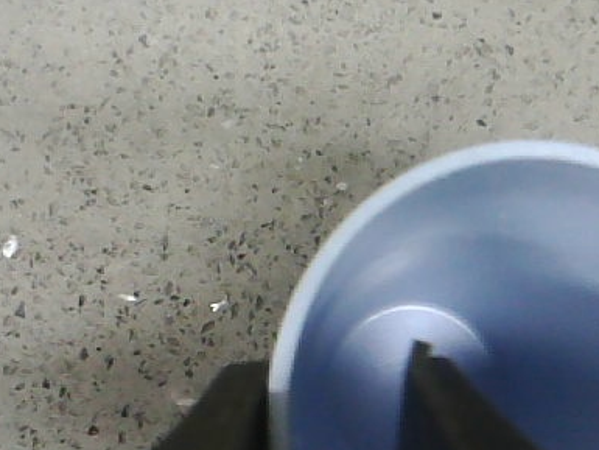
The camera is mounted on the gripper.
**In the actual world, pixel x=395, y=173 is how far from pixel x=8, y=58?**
Approximately 116 millimetres

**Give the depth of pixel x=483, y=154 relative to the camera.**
Approximately 113 millimetres

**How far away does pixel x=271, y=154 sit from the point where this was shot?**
Approximately 221 millimetres

